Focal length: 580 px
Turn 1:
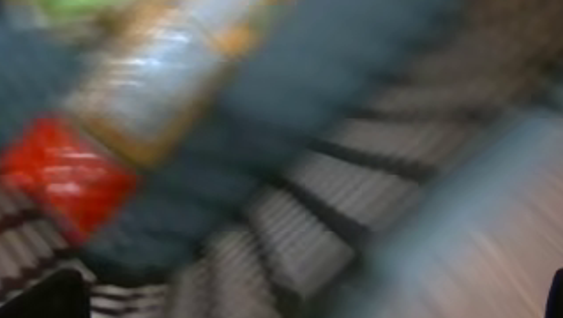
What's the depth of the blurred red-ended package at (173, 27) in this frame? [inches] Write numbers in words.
fifteen inches
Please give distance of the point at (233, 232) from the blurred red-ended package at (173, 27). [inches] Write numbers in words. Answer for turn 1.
six inches
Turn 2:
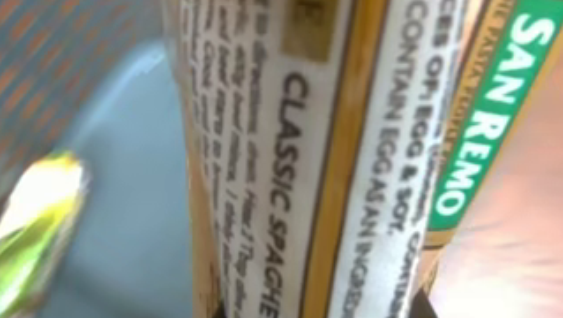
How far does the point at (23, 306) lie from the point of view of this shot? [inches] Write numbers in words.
seventeen inches
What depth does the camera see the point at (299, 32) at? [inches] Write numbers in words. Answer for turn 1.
seventeen inches
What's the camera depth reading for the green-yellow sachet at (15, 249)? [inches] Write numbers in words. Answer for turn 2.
seventeen inches
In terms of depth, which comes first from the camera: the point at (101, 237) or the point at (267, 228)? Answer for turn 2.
the point at (267, 228)
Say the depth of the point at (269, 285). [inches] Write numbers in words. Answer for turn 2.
three inches
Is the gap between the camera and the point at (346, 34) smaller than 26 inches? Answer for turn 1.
yes
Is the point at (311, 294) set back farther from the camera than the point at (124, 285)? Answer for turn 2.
no
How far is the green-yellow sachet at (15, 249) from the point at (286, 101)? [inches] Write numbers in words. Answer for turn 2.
sixteen inches
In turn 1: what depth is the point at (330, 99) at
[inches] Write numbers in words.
seventeen inches
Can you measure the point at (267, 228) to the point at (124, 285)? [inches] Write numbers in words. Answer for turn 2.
seventeen inches
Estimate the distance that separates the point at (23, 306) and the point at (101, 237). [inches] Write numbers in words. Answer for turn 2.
three inches
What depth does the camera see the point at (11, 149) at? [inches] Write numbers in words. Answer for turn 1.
sixteen inches
